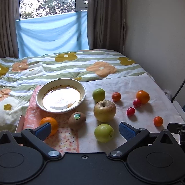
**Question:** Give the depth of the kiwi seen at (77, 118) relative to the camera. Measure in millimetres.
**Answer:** 310 mm

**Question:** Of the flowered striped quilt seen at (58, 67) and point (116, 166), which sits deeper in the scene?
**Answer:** the flowered striped quilt seen at (58, 67)

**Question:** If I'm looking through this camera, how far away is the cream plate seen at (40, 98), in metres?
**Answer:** 0.395 m

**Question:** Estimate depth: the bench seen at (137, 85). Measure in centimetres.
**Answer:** 51.6 cm

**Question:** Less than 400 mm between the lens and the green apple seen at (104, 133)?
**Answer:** yep

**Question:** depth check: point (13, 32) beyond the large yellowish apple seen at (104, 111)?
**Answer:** yep

